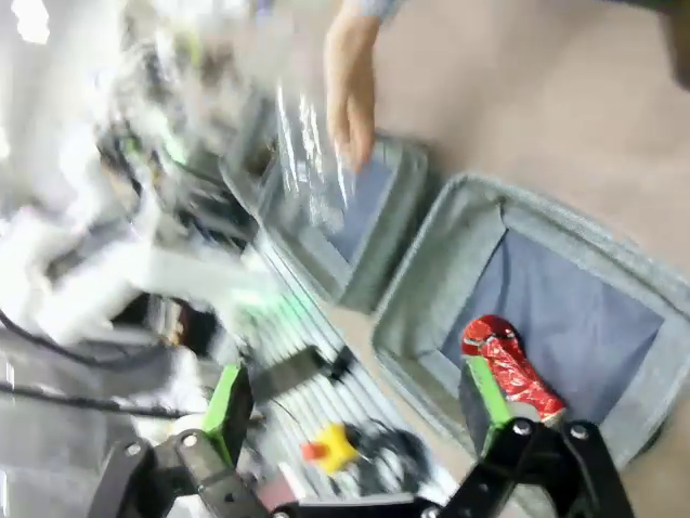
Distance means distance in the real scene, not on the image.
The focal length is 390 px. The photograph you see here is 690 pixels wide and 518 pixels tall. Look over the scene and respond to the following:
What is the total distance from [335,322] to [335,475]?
349mm

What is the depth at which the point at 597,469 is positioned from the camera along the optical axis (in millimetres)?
73

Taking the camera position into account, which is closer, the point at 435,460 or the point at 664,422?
the point at 664,422

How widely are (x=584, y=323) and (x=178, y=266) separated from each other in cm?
89.3

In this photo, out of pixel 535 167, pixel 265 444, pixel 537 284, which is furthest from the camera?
pixel 265 444

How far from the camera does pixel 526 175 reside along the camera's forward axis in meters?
0.41

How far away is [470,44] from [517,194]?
1.073 feet

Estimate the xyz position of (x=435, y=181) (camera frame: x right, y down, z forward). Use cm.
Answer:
(11.7, -10.0, 48.8)

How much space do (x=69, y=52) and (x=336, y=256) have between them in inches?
185.61

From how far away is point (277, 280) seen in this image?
104.6 cm

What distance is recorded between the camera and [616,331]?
290 mm

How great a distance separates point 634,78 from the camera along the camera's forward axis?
0.32 meters

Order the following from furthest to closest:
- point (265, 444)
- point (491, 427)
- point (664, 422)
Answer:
point (265, 444)
point (664, 422)
point (491, 427)

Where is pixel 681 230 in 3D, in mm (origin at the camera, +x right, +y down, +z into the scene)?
(307, -28, 262)

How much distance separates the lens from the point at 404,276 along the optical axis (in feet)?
1.37

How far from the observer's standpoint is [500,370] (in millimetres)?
330

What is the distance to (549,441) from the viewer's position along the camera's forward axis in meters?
0.09

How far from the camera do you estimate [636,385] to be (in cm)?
25.9

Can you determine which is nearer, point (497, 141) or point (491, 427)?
point (491, 427)

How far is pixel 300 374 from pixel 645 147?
66.0cm

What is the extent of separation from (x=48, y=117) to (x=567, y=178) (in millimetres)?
5379

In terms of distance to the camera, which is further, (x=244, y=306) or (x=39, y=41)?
(x=39, y=41)

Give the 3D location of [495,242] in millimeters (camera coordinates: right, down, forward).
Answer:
(165, -19, 410)
